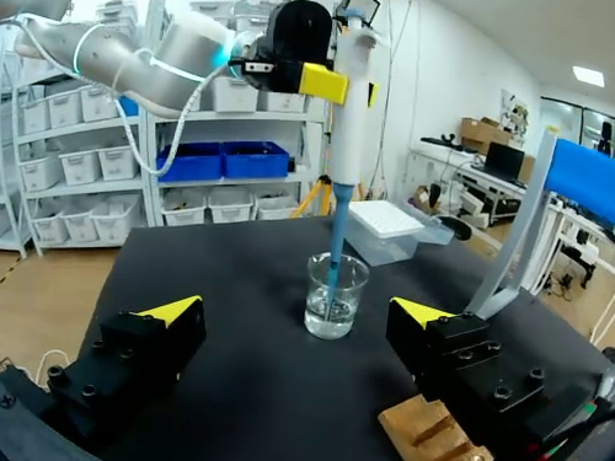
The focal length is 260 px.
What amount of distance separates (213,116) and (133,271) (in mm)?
1312

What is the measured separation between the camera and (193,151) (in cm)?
180.4

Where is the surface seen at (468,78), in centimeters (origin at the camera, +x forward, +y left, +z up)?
(243.0, -209.8, 189.5)

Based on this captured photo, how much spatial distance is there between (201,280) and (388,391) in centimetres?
28.4

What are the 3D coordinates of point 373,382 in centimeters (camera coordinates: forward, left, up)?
(22.8, -6.8, -15.8)

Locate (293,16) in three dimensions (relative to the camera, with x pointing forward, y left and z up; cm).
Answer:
(19.8, 1.2, 21.7)

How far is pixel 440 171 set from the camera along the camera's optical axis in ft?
8.950

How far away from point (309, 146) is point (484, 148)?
2.231 m

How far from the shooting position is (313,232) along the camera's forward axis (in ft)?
1.686

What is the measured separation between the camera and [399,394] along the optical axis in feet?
0.701

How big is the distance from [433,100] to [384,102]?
0.743 meters

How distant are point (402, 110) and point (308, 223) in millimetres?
2384

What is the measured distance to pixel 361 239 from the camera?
44.4 centimetres

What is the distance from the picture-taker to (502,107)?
285.2cm

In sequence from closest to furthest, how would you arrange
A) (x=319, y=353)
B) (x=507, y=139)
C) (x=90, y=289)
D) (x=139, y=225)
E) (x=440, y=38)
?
(x=319, y=353) < (x=90, y=289) < (x=139, y=225) < (x=440, y=38) < (x=507, y=139)

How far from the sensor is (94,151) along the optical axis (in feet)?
3.964

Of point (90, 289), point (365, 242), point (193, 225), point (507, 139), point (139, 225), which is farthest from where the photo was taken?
point (507, 139)

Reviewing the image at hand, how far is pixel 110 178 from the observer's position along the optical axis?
1.360 m

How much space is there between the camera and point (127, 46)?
0.257m

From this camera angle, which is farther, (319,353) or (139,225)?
(139,225)

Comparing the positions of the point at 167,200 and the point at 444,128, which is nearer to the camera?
the point at 167,200

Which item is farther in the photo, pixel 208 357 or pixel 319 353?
pixel 319 353

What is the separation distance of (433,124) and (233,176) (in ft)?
7.660
